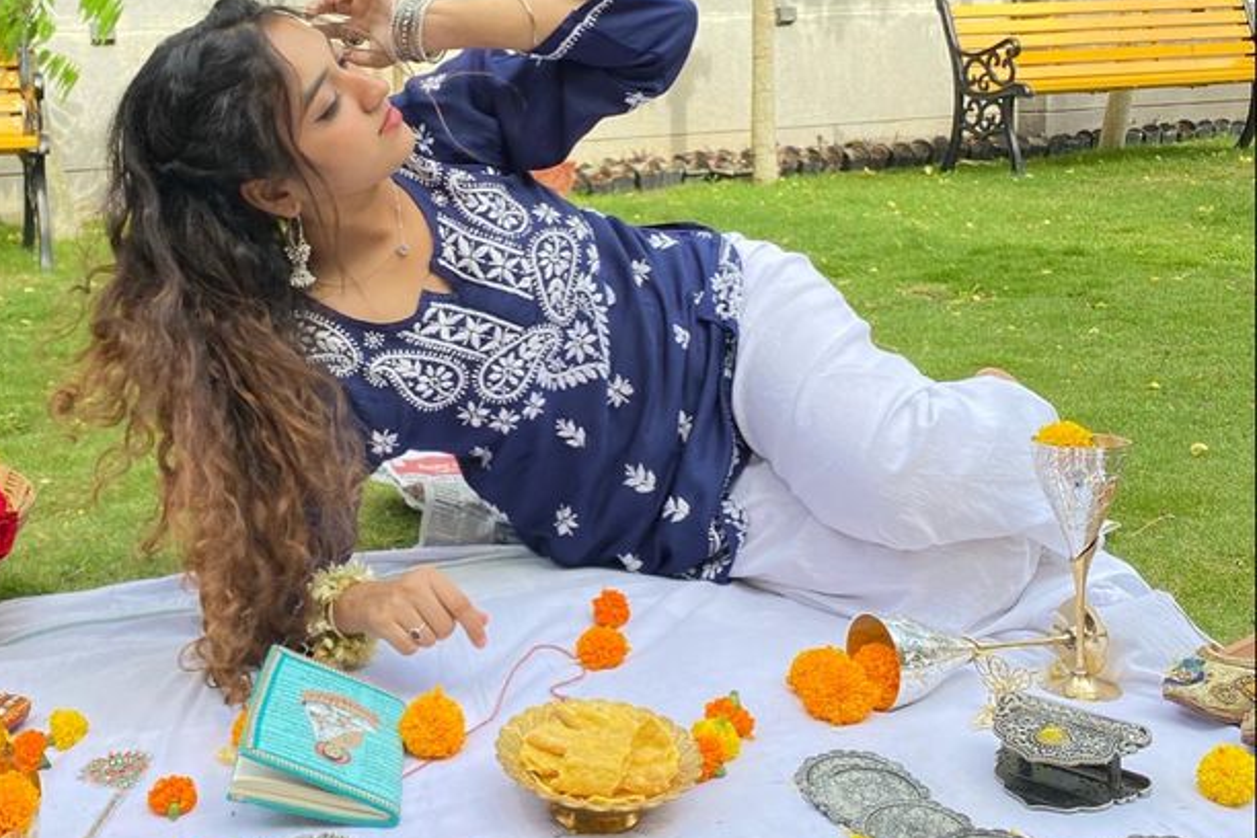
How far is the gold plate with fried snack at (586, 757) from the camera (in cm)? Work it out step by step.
Endpoints: (499, 762), (701, 762)
Physical size ~ 14.6 cm
Size in the image = 701 - 499 = 202 px
Focal length ~ 1520 px
Depth = focal length * physical size / size in the image = 1520 * 14.6 / 202 = 109.9 cm
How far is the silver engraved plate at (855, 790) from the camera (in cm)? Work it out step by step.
Endpoints: (798, 790), (929, 790)
Physical size ~ 9.8 cm
Size in the image = 929 - 798 = 131 px
Depth = focal length * physical size / size in the image = 1520 * 9.8 / 131 = 113.7 cm
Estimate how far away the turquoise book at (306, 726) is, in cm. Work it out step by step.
Endpoints: (243, 722), (404, 757)
Physical size ~ 12.7 cm
Size in the image = sqrt((404 - 243)**2 + (757 - 722)**2) = 165 px
Depth = focal length * physical size / size in the image = 1520 * 12.7 / 165 = 117.0 cm
